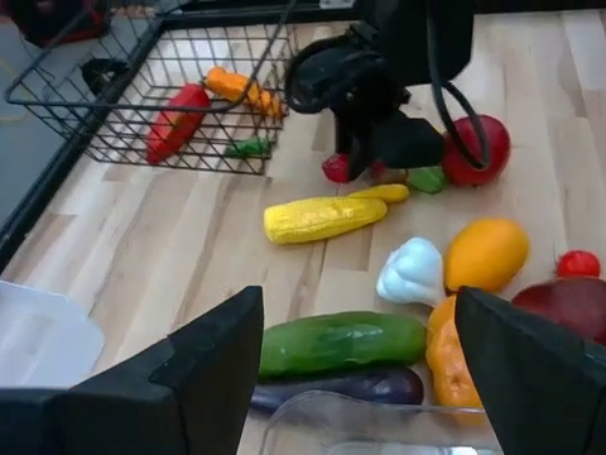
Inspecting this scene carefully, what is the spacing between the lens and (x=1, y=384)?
390 mm

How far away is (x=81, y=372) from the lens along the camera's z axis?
379mm

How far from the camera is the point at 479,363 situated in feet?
0.299

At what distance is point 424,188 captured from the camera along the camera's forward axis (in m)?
0.415

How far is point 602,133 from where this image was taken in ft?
1.378

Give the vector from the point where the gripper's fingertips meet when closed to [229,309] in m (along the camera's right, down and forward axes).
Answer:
(-0.032, -0.002, -0.017)

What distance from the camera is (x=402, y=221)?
40.6 cm

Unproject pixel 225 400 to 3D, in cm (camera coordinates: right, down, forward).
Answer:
(-1.5, 3.3, 7.8)

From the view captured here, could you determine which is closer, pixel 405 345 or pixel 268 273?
pixel 405 345

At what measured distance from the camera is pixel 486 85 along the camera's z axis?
0.494 m

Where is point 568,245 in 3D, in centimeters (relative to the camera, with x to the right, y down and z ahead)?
(24.1, 1.7, 35.6)

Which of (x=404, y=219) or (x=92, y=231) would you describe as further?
(x=92, y=231)

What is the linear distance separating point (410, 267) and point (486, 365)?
23.5 centimetres

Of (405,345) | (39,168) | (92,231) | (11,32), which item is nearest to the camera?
(405,345)

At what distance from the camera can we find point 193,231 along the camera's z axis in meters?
0.450

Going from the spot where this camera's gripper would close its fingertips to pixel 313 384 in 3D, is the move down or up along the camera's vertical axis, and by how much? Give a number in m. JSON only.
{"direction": "down", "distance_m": 0.097}

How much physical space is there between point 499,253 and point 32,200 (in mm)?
522

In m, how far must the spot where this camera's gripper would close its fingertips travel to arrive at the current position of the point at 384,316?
0.224

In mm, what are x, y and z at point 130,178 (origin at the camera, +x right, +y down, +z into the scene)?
(-213, -60, 518)

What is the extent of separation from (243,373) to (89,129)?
1.919ft

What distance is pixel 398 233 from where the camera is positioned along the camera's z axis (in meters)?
0.399

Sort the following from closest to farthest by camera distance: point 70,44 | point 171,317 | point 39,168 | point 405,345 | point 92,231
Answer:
point 405,345 → point 171,317 → point 92,231 → point 39,168 → point 70,44

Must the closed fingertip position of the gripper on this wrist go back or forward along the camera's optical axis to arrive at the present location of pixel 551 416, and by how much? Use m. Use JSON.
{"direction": "back", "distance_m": 0.043}

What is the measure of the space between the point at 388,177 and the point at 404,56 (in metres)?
0.170

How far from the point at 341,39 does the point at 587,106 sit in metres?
0.306

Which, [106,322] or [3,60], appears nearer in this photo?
[106,322]

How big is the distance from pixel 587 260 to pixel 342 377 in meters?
0.219
